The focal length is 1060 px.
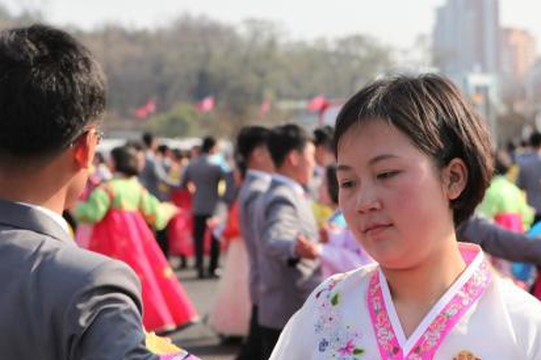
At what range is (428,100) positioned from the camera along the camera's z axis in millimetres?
2129

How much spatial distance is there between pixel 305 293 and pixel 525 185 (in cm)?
765

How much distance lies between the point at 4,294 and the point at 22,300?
40mm

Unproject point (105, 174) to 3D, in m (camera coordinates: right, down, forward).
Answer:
(-1.98, -0.07, 12.69)

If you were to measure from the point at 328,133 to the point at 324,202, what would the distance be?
1973 millimetres

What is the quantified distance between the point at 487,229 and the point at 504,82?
7406 cm

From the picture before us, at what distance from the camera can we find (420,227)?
6.92ft

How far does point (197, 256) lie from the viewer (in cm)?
1357

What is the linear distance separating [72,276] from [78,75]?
15.1 inches

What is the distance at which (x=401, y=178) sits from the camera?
2.08 metres

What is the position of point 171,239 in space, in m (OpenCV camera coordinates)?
(-1.45, 0.88, 15.49)

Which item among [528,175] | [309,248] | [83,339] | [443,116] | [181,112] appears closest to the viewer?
[83,339]

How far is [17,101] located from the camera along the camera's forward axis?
1.93 meters

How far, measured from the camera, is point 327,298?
2.28 meters

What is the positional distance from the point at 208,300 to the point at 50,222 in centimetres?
968

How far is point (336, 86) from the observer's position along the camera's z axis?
2853 inches

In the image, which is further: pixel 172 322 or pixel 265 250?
pixel 172 322

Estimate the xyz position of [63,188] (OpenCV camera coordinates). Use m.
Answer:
(-0.40, 0.02, 2.05)

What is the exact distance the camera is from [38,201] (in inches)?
79.7

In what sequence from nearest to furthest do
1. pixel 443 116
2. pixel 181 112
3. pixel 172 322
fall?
pixel 443 116
pixel 172 322
pixel 181 112

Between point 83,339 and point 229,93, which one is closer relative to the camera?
point 83,339

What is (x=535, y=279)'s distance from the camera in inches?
201
